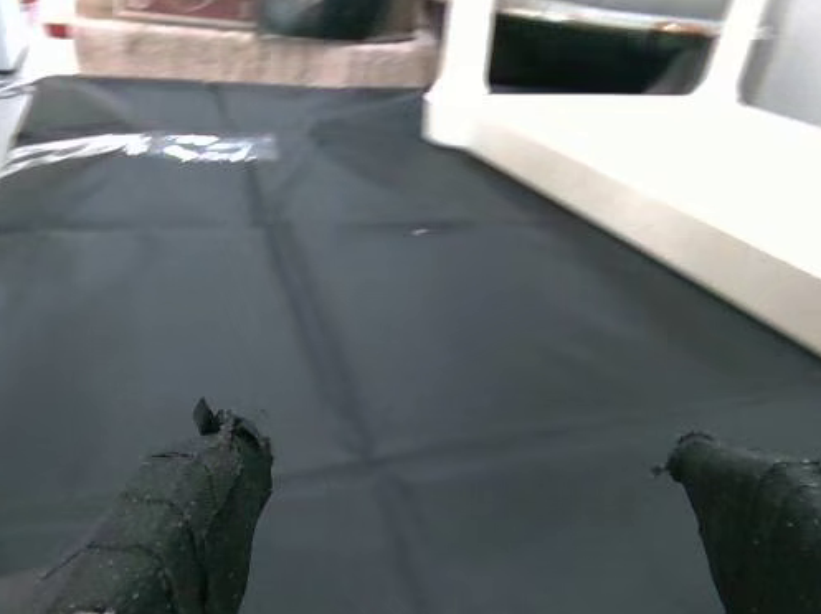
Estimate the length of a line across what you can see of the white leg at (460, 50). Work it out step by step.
True size ≈ 3.8 cm
Edges: (443, 47), (489, 56)
Size in the image = √((489 − 443)² + (56 − 47)²) = 47 px
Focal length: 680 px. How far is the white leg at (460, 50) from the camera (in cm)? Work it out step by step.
Depth = focal length × true size ÷ size in the image = 680 × 3.8 ÷ 47 = 55.0 cm
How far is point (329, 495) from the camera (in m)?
0.220
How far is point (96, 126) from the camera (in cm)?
51.3
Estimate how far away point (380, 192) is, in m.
0.463
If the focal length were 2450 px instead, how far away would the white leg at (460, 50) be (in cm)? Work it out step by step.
Depth = focal length × true size ÷ size in the image = 2450 × 3.8 ÷ 47 = 198.1 cm
